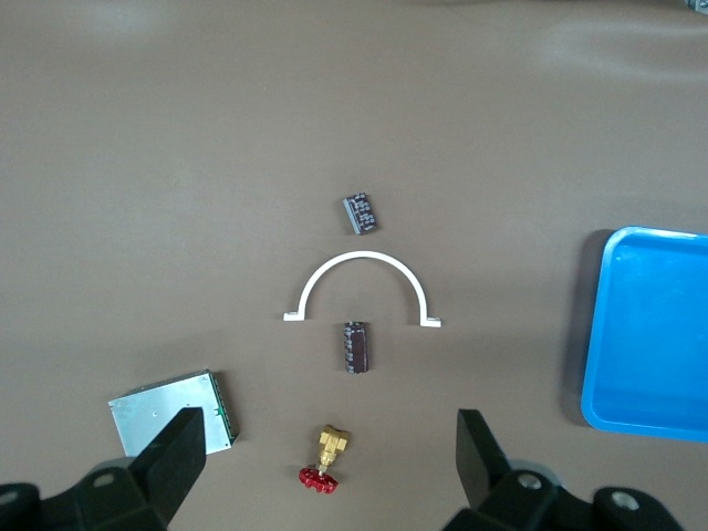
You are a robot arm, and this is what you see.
camera to the point at (611, 75) distance pls 22 inches.
Between the point at (544, 22) and the point at (110, 465), which is nearer the lens? The point at (110, 465).
What depth would a depth sensor at the camera report for the point at (622, 324)? 22 inches.
Under 10 inches from the camera, the point at (10, 303)? True or false? False.
Find the distance between the point at (166, 186) and the camera. 22 inches.
How far off is the point at (539, 450) from whoever took this picture? 23 inches.
What is the direct line distance between the point at (110, 465) and the point at (611, 75)? 26 inches.
